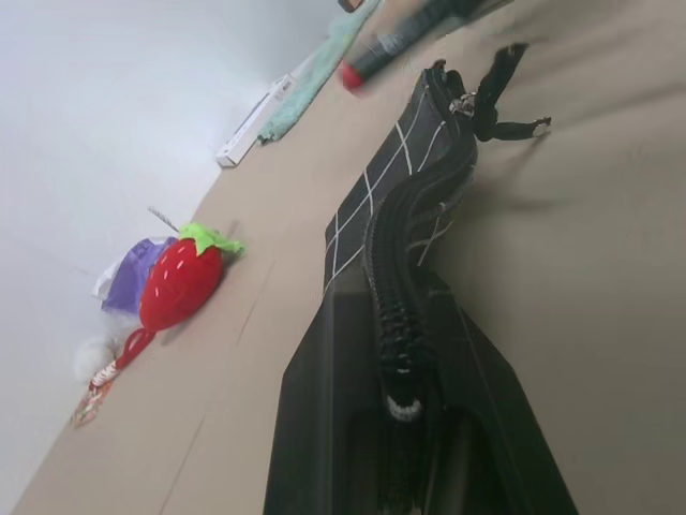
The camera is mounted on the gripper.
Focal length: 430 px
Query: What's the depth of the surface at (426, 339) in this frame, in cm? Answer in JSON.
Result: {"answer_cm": 6.3}
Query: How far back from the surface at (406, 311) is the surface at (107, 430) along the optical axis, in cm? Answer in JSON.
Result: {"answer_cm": 33.6}
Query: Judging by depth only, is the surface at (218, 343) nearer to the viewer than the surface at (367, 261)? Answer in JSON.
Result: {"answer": false}
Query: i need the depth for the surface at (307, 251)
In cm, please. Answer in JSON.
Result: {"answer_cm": 30.3}
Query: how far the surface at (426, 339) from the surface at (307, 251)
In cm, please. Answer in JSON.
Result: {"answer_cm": 24.3}
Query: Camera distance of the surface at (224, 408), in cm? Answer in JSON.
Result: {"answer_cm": 26.0}
